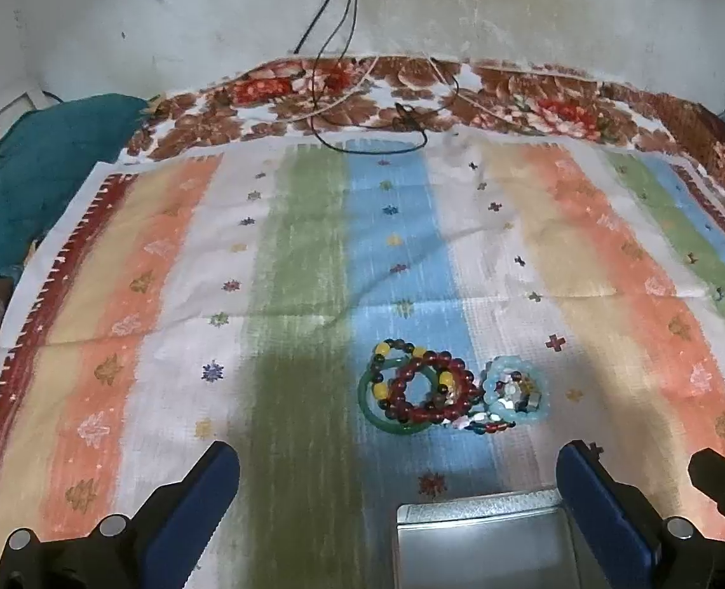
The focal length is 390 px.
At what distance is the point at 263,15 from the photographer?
0.736 meters

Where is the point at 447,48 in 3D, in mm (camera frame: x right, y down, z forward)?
(190, -614, 812)

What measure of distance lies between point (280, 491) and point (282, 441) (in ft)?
0.142

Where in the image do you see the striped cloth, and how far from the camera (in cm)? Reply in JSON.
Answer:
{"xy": [169, 324], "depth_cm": 38.9}

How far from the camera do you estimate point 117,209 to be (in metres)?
0.574

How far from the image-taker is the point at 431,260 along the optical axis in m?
0.436

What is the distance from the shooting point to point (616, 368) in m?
0.324

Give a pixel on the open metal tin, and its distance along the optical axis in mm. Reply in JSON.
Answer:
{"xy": [492, 572], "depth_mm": 214}

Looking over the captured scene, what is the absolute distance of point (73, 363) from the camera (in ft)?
1.174

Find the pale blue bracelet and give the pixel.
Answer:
(514, 392)

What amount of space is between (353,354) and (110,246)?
42.3 centimetres

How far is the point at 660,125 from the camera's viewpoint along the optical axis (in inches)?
28.37

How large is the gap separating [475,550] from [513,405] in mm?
129

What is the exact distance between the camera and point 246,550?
0.758 feet

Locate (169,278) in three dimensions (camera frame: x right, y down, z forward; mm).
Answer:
(-238, -24, 442)

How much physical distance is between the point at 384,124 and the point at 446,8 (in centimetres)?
38.7

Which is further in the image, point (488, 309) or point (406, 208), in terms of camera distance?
point (406, 208)

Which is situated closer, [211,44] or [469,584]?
[469,584]

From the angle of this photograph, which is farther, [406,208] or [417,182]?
[417,182]

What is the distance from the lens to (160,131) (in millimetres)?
734
